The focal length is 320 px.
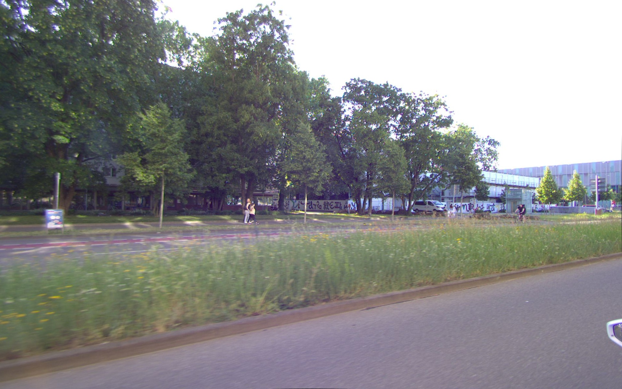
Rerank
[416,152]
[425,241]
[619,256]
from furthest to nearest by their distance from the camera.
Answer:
[416,152] → [619,256] → [425,241]

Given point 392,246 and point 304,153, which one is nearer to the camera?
point 392,246

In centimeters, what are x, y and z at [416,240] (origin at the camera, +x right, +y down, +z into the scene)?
(206, 83, 638)

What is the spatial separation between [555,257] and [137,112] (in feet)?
63.0

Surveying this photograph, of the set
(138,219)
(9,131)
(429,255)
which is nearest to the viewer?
(429,255)

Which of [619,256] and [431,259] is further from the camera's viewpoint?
[619,256]

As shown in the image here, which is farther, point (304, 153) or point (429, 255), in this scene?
point (304, 153)

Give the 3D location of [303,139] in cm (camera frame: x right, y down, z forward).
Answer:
(-76, -399, 2327)

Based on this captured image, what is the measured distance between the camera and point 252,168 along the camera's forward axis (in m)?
25.2

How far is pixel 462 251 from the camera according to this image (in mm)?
6294

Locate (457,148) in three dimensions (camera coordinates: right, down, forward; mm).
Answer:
(14821, -4781, 32694)

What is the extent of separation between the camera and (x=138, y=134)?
2024 centimetres

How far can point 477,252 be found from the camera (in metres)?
6.20

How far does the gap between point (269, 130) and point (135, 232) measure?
11804 mm

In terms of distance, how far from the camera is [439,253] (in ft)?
19.0

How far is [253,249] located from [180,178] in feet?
52.6

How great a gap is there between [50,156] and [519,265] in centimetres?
2439

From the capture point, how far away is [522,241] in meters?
8.30

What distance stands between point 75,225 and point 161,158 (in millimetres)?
6486

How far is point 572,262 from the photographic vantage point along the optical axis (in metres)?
7.72

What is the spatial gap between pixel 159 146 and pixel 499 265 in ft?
58.6

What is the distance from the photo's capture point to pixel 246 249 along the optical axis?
6.42m

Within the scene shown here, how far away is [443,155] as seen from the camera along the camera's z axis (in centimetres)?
3608
